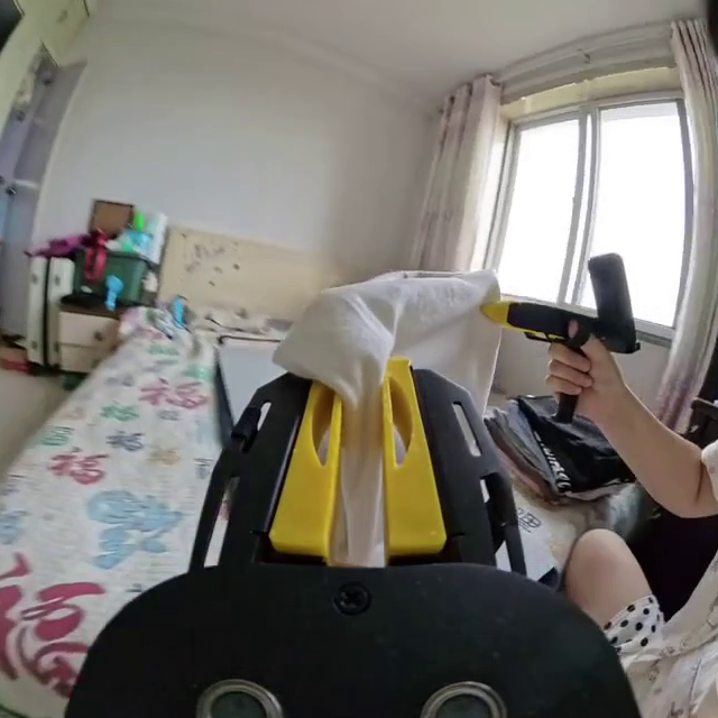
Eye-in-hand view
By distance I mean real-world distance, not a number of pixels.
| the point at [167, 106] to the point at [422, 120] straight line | 10.4 ft |
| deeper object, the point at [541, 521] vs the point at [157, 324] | the point at [157, 324] |
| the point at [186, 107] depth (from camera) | 7.8 ft |
